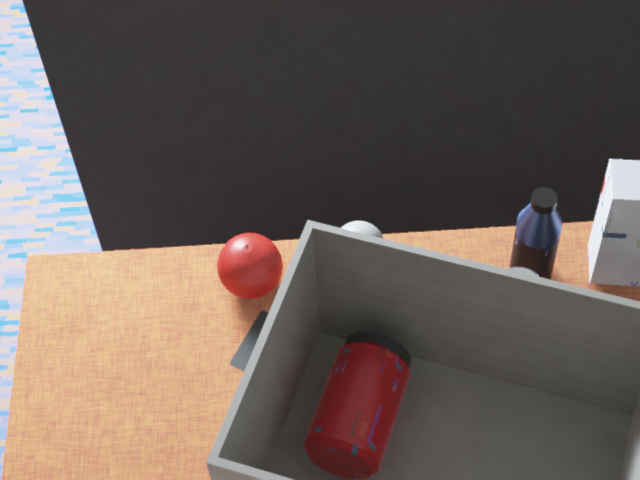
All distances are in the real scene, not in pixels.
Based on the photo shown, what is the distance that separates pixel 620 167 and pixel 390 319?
1.048 feet

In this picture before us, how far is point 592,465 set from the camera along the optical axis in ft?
4.43

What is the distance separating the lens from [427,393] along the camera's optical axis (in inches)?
55.54

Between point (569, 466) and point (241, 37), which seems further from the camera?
point (241, 37)

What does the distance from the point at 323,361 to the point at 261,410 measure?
0.19 meters

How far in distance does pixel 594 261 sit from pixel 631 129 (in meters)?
0.55

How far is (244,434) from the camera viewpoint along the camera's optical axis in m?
1.22

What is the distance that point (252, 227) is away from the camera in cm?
211.0

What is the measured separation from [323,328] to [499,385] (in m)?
0.22

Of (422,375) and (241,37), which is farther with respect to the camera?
(241,37)

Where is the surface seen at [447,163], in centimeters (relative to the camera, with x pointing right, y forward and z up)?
(21.3, 199.2, 12.8)

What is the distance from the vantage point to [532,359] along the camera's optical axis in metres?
1.36

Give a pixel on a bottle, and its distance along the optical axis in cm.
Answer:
(537, 234), 139.7 cm

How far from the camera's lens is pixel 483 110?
74.37 inches

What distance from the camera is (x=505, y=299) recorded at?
4.197 ft

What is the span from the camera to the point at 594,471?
1.34 m

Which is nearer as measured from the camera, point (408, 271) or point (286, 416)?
point (408, 271)

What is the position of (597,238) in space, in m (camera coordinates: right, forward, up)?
(0.338, 1.451, 0.002)
